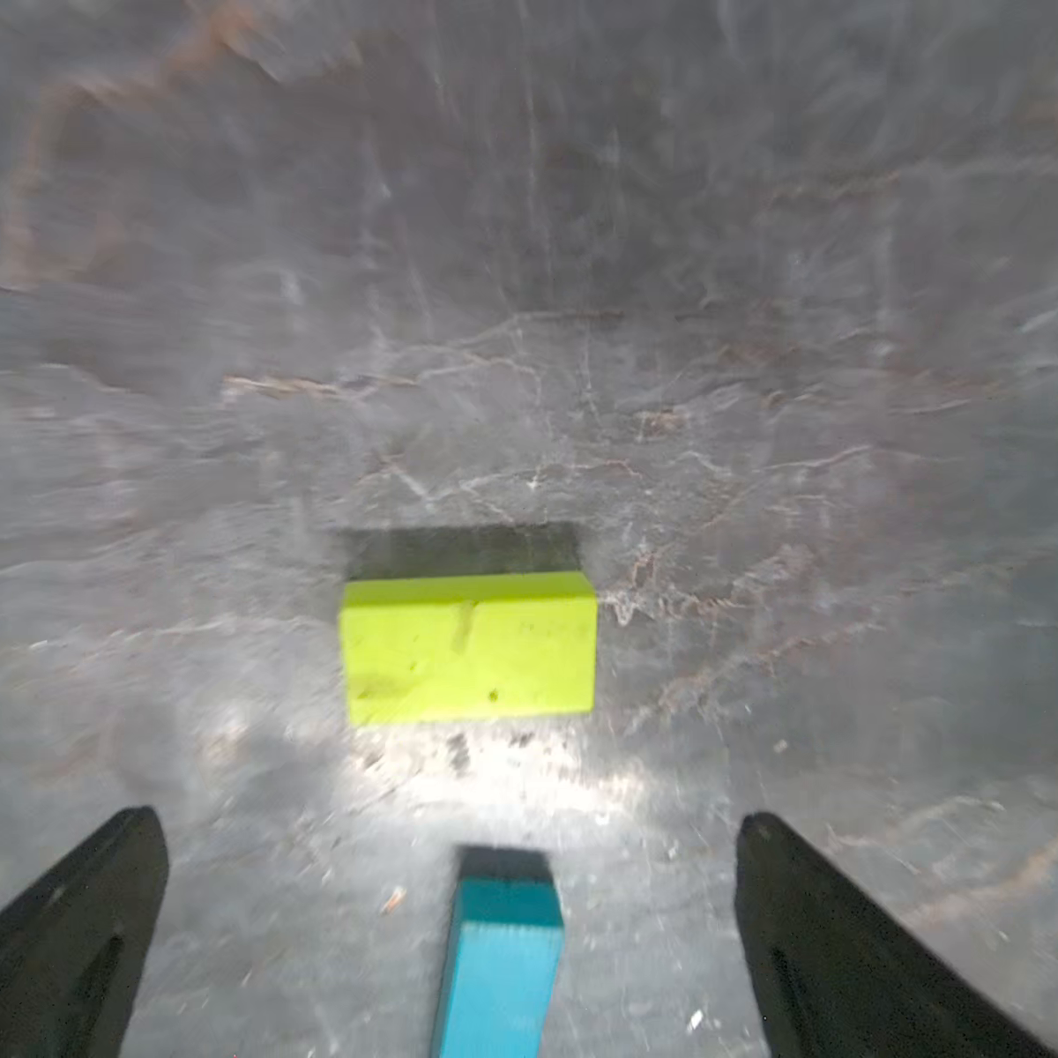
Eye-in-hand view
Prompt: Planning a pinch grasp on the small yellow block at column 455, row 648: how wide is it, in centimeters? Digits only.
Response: 3.2

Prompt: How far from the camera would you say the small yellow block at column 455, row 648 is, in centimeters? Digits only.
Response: 13.7

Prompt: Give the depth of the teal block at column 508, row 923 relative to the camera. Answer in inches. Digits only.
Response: 6.4

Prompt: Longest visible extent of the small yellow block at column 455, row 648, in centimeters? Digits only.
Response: 5.9

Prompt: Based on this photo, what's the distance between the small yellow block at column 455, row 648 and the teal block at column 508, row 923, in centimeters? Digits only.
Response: 8.2

